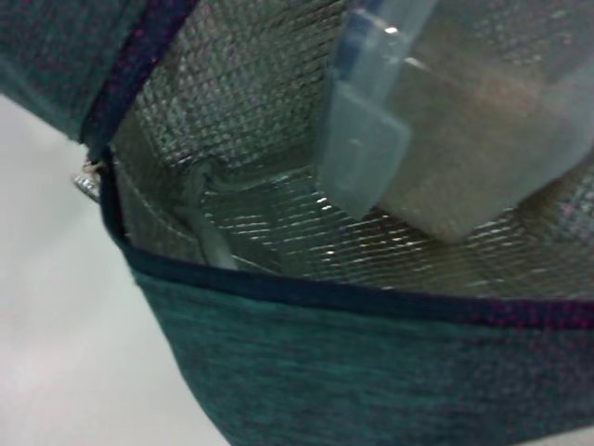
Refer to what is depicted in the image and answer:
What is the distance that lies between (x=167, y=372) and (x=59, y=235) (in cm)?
8.5

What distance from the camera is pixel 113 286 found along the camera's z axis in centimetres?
26.2

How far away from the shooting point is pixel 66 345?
258 mm

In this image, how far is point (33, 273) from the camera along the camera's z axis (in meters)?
0.267

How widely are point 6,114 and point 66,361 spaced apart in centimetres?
13.1

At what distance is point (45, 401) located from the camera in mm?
253

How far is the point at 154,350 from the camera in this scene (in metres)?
0.253

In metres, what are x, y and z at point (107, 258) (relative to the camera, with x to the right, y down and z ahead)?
(-0.092, 0.016, 0.266)

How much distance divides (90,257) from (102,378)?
0.056 metres

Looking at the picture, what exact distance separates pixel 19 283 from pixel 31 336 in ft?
0.085

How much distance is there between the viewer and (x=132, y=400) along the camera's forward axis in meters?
0.249

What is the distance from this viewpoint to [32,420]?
0.251 m

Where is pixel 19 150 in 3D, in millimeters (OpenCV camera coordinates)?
(-142, -38, 285)

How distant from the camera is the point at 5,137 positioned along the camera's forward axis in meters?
0.288
